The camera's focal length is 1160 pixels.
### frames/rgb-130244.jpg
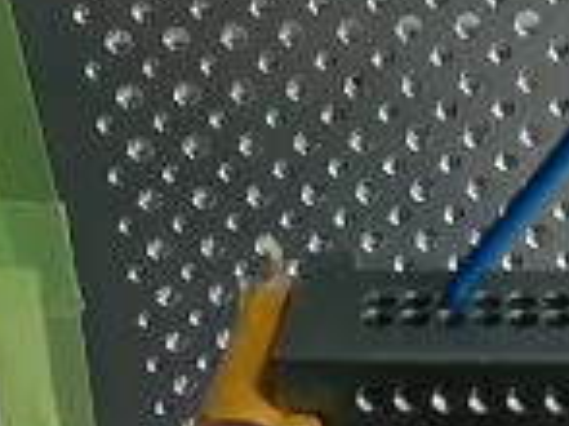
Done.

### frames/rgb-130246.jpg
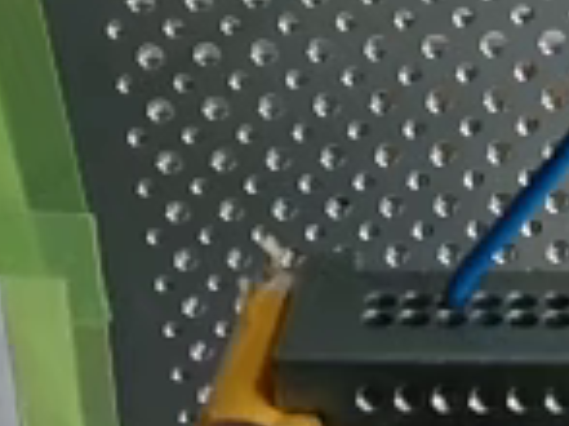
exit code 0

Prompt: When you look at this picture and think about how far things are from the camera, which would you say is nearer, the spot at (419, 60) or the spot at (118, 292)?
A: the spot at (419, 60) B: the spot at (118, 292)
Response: A

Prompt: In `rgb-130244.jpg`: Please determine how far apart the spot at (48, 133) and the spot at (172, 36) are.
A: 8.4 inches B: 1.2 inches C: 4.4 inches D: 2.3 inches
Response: D

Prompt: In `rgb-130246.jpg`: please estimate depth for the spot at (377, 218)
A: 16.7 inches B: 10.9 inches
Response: A

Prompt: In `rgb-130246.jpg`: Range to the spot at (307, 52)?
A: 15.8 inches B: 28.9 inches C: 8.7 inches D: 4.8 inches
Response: A

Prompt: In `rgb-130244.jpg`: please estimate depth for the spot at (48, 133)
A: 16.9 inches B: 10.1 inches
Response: A

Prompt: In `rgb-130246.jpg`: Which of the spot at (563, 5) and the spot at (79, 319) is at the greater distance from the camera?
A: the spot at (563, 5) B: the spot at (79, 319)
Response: B

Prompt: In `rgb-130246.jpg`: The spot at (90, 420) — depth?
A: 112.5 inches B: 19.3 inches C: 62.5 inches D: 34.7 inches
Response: B

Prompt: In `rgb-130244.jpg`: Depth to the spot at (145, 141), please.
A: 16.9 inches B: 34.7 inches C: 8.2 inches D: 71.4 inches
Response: A

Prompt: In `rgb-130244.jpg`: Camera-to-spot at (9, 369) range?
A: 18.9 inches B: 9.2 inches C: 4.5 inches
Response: A

